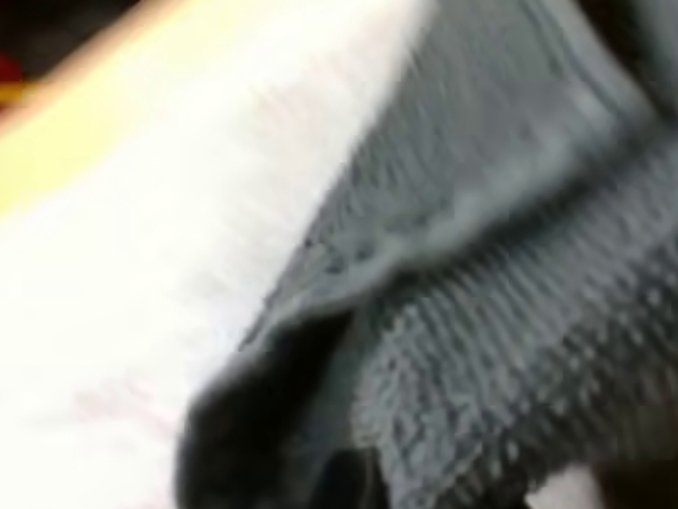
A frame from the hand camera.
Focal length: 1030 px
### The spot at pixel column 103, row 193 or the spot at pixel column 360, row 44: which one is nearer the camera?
The spot at pixel column 360, row 44

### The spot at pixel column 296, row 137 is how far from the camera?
Approximately 35.0 centimetres

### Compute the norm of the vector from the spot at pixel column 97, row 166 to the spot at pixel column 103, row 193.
Approximately 1.7 centimetres

